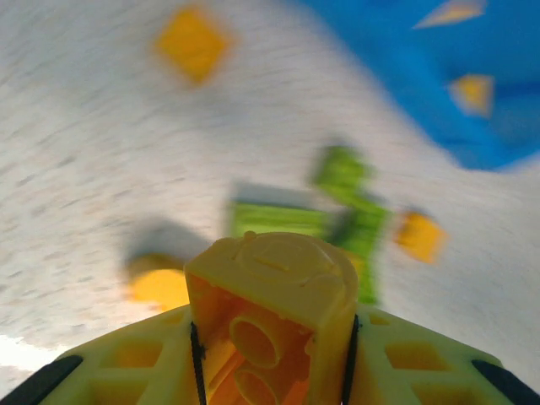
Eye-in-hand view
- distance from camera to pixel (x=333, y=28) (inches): 7
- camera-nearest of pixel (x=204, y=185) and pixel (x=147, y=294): pixel (x=147, y=294)
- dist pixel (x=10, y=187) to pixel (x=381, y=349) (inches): 7
